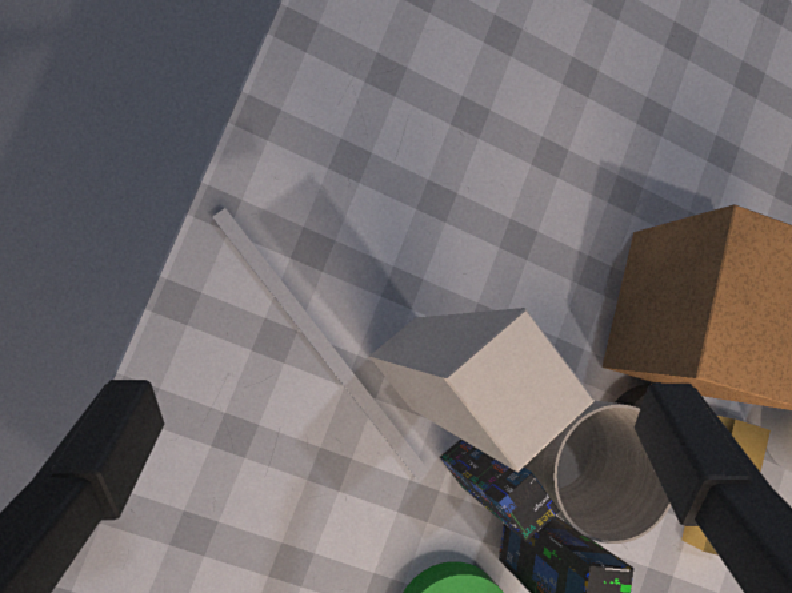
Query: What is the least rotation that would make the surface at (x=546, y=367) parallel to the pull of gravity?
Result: 90°
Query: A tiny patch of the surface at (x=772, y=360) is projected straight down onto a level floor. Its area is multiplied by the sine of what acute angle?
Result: 90°
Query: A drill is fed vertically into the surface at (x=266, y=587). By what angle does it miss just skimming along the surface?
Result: 90°
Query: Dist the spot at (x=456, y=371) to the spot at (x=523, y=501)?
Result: 4.1 inches
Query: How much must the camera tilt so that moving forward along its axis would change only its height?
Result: 13°
